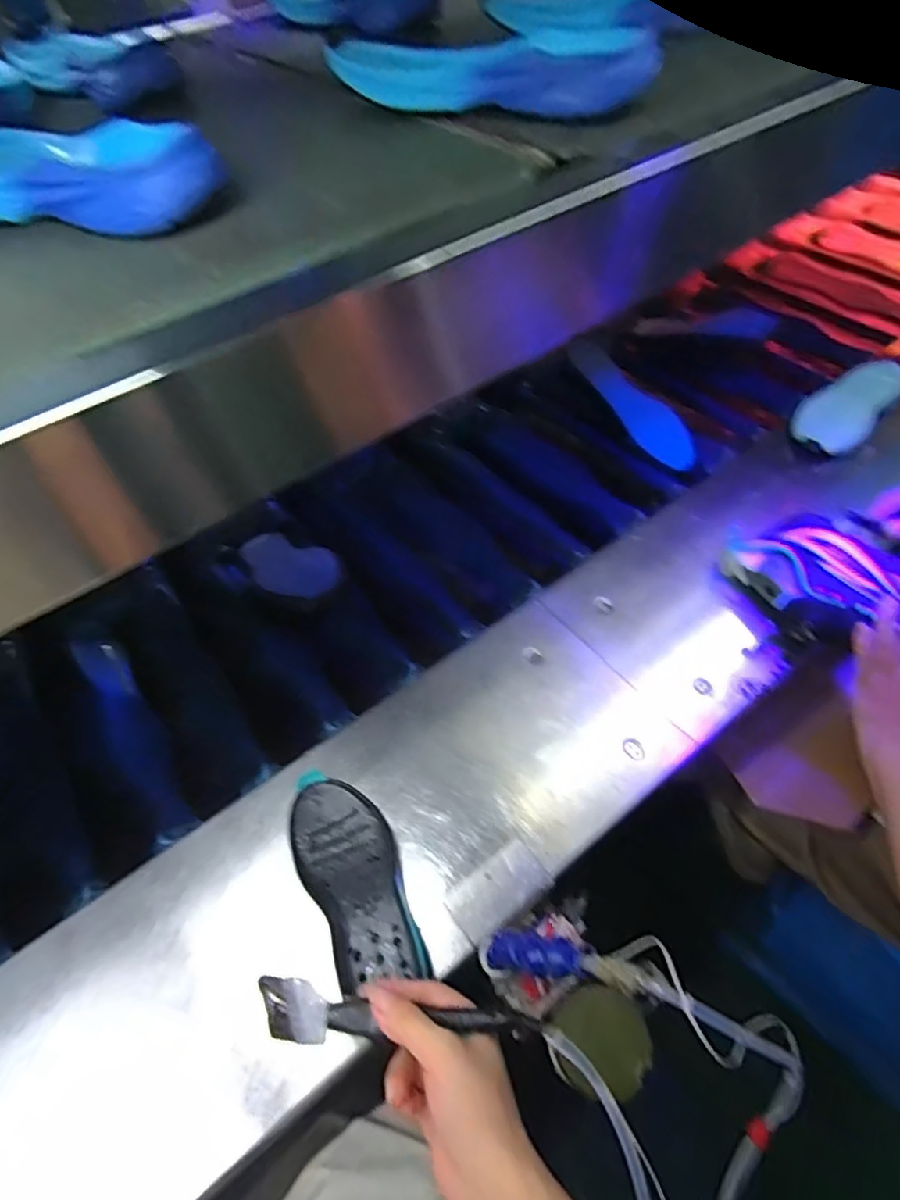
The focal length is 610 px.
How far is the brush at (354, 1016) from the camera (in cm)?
36.2
